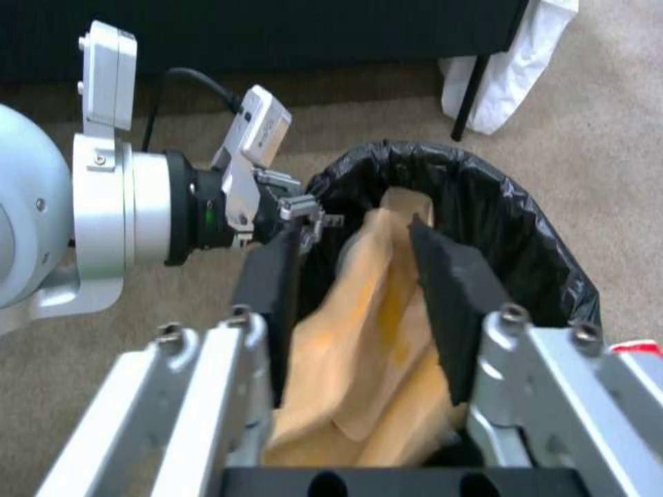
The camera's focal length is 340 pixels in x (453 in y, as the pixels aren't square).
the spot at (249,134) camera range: 25.4 centimeters
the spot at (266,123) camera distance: 25.6 centimeters
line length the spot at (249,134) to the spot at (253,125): 0.6 centimeters
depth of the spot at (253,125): 25.3 centimeters
